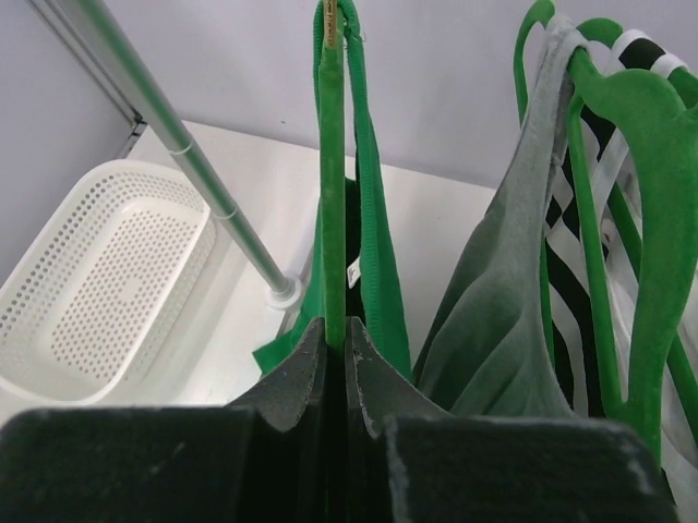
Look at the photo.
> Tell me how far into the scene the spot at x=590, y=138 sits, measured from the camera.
The depth is 0.253m.
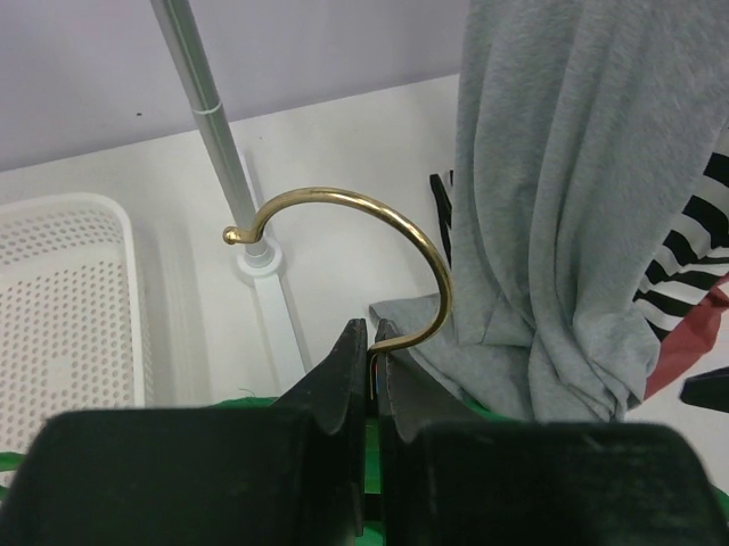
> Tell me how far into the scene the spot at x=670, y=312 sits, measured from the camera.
The depth is 0.433m.
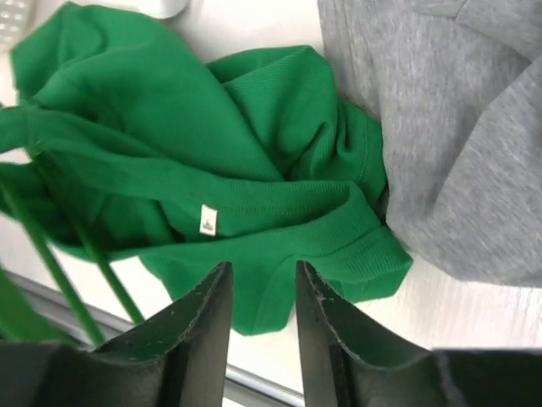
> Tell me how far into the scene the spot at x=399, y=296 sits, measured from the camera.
The depth is 0.255m.
